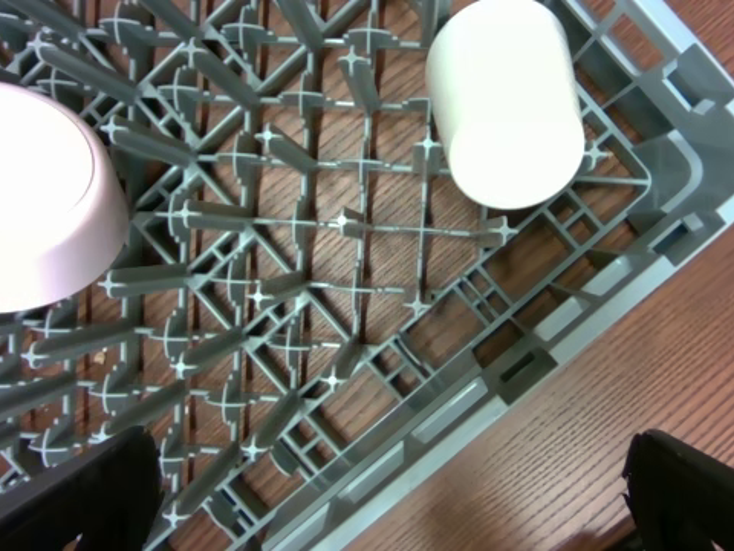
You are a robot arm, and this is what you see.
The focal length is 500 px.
the surface at (214, 118) camera range: 0.325 m.
the surface at (256, 464) depth: 0.337 m.
the surface at (560, 267) camera range: 0.297 m.
est. distance the surface at (477, 155) to the surface at (367, 316): 0.146 m.
